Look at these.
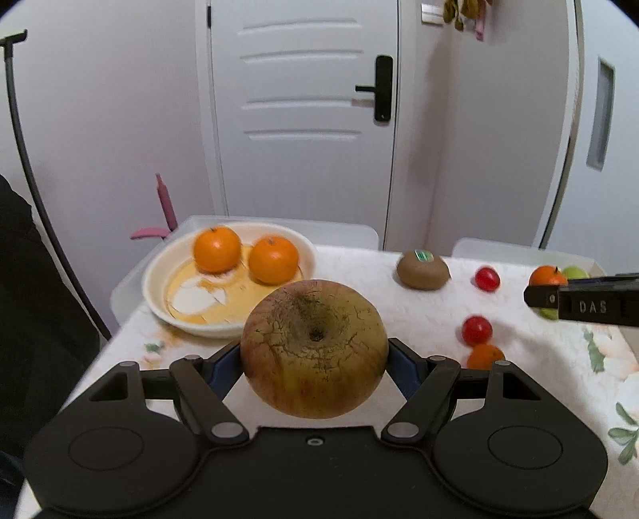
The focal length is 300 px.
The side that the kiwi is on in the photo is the right.
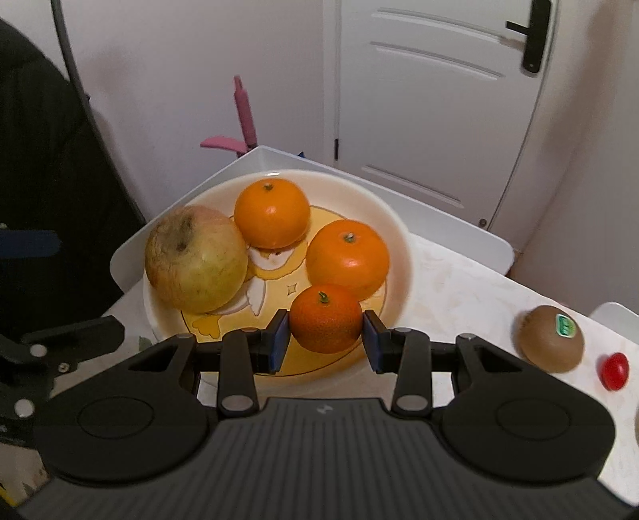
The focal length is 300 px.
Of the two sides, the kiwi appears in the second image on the right.
